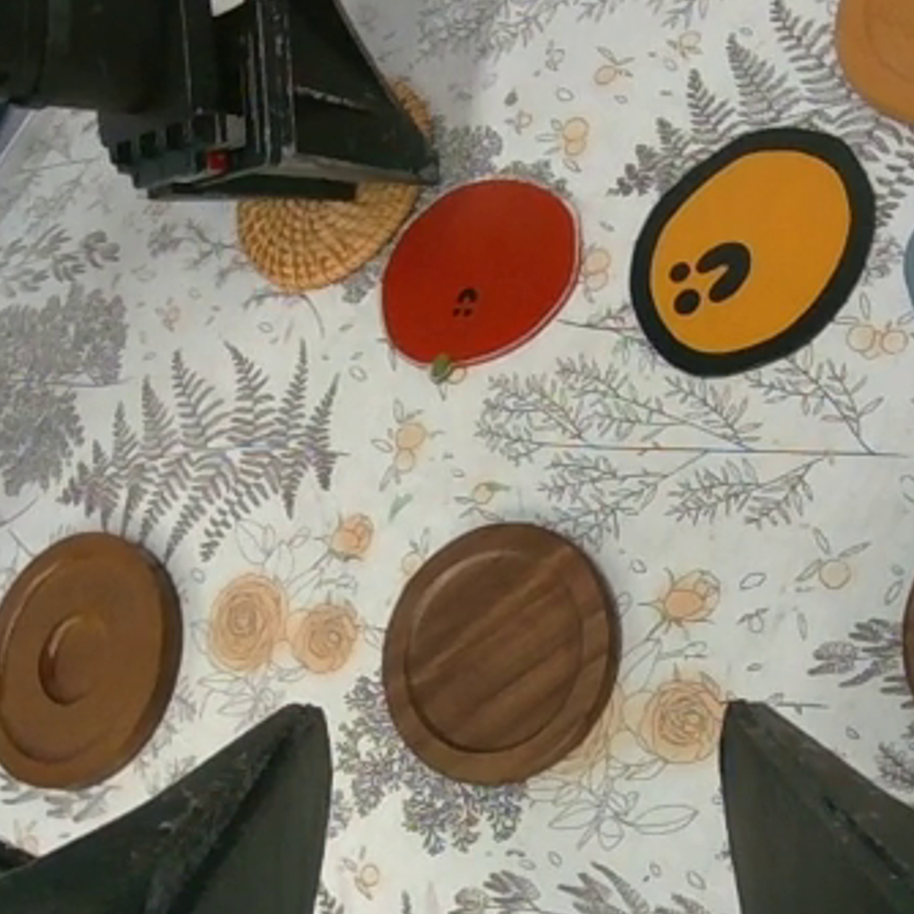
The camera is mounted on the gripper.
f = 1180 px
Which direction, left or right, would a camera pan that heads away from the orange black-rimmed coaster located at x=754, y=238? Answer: left
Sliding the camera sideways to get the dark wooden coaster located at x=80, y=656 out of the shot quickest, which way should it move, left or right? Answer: right
